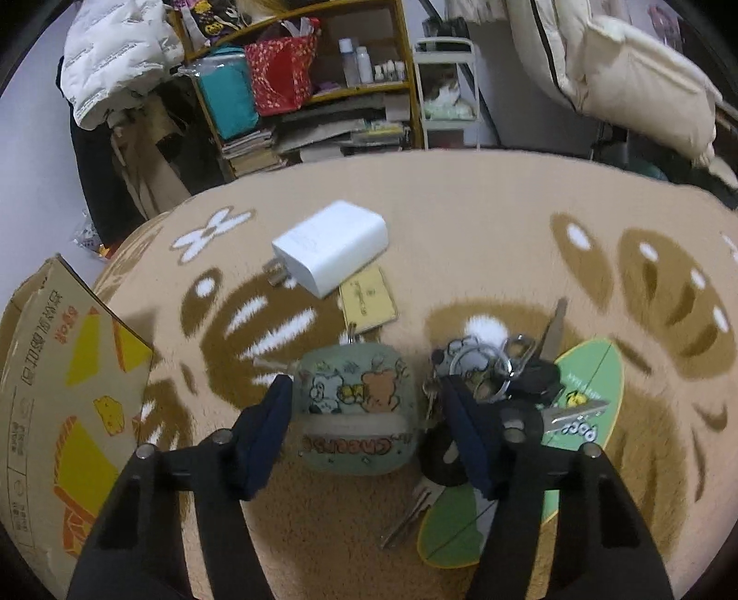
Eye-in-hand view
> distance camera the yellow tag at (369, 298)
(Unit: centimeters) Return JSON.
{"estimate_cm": 16.9}
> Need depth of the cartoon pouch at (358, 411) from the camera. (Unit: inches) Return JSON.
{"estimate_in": 4.1}
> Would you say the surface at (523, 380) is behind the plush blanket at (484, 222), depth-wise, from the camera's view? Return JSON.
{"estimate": false}
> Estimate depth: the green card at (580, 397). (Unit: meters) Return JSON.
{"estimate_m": 0.106}
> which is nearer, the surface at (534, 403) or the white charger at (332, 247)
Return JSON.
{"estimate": "surface at (534, 403)"}
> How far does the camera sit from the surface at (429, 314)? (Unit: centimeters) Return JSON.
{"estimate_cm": 15.7}
